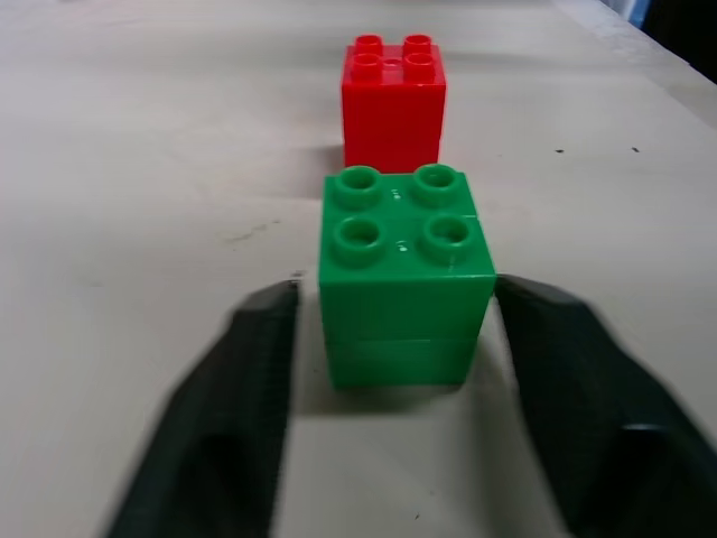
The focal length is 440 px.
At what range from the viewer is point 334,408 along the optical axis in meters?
0.099

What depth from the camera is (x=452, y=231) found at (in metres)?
0.090

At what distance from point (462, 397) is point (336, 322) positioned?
0.036m

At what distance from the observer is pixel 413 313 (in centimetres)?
8.7

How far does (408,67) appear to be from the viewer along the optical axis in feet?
0.449

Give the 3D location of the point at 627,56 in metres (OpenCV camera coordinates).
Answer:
(0.152, -0.121, 0.246)

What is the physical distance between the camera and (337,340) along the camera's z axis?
9.2 centimetres

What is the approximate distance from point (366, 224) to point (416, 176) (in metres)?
0.018

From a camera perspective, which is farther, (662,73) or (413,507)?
(662,73)

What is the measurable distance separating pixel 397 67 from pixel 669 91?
16.2 centimetres

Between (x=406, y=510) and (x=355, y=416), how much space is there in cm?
2.2

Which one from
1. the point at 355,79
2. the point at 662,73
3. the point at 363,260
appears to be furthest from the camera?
the point at 662,73

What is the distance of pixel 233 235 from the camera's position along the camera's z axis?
0.147m

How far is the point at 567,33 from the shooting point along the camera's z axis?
0.892 feet

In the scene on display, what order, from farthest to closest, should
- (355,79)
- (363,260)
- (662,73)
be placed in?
(662,73) → (355,79) → (363,260)

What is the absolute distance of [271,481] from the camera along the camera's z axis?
7.2 cm

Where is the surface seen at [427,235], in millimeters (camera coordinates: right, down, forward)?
(13, -7, 84)

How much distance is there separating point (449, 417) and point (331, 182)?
2.33 inches

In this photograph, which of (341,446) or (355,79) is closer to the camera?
(341,446)

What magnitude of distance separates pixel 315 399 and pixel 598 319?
6.1 cm

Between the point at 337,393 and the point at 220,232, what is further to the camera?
the point at 220,232

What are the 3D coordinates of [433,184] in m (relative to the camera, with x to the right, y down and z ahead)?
(0.017, -0.020, 0.102)

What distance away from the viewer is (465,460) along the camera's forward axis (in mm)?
90
